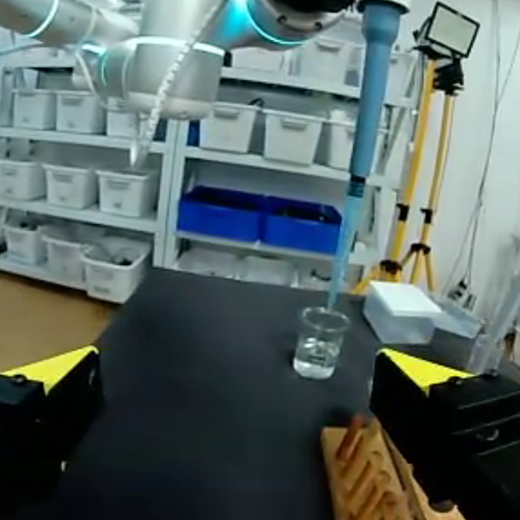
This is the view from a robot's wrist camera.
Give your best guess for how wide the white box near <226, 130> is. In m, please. Approximately 0.25 m.
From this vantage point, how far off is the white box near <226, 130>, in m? Approximately 1.81 m.
